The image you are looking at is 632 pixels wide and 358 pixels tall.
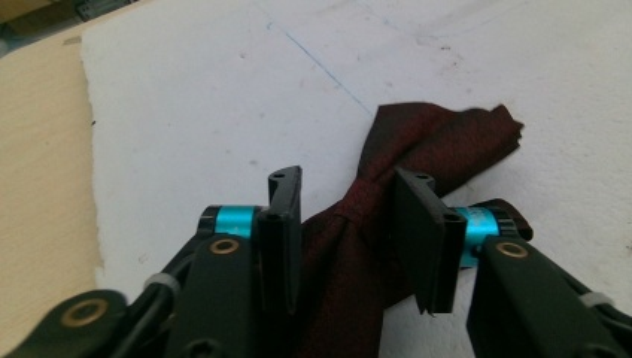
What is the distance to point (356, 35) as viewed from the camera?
0.198 metres

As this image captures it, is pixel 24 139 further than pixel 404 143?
Yes

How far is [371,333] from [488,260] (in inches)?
1.52

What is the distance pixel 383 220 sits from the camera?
10.4 cm

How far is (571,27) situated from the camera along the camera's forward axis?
170 millimetres

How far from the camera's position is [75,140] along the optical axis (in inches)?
8.41

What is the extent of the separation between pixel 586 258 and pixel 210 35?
0.790 ft

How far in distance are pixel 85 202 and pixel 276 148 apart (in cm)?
11.5

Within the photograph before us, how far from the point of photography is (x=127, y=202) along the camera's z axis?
15.2 centimetres

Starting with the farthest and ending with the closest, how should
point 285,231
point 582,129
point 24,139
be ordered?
point 24,139 → point 582,129 → point 285,231

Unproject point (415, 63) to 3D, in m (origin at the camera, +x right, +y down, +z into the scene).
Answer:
(0.053, -0.062, 0.174)

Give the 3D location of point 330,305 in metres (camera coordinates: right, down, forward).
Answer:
(0.004, 0.034, 0.087)

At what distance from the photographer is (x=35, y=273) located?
0.157 metres

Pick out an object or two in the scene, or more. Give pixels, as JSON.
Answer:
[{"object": "dark red bow tie", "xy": [418, 166]}]

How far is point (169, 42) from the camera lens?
0.761 ft

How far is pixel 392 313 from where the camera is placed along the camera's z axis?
9.2 cm

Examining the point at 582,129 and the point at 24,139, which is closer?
the point at 582,129

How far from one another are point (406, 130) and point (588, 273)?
0.075 m
